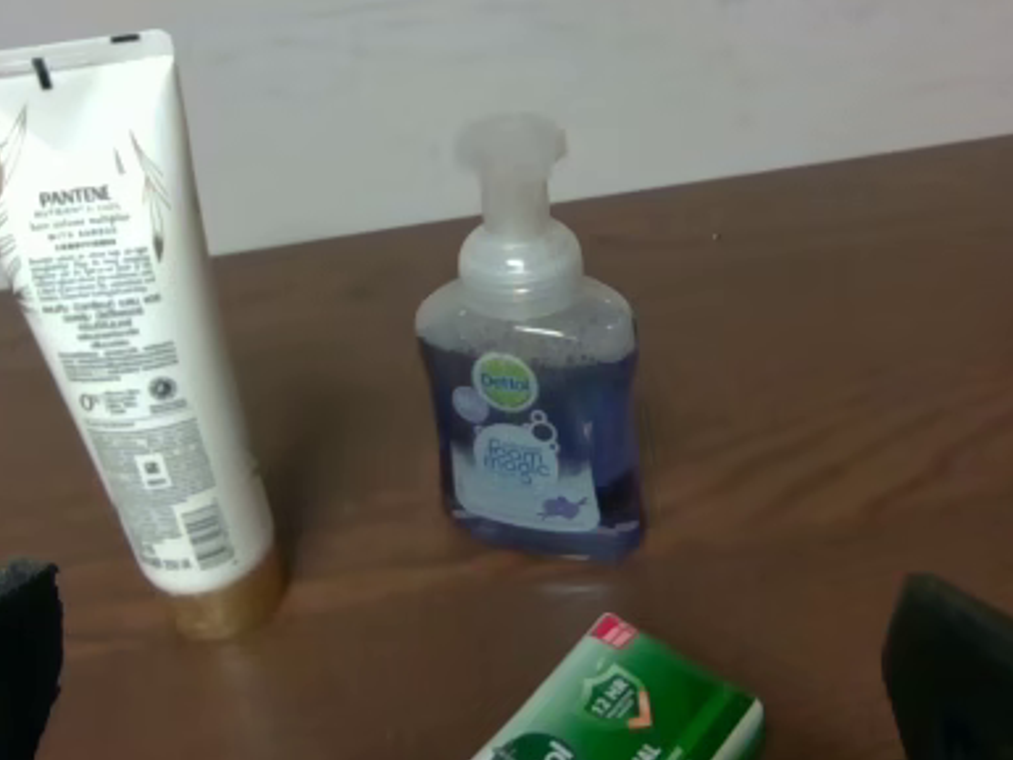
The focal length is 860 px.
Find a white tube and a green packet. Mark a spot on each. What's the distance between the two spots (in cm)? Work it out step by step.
White tube: at (59, 117), depth ~ 23.1 cm
Green packet: at (632, 732), depth ~ 21.8 cm
Difference across the image ~ 22.2 cm
Depth difference = 23.1 - 21.8 = 1.3 cm
Distance = sqrt(difference across the image**2 + depth difference**2) = sqrt(22.2**2 + 1.3**2) = 22.2 cm
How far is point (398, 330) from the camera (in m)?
0.497
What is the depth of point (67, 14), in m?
0.521
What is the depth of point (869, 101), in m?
0.621
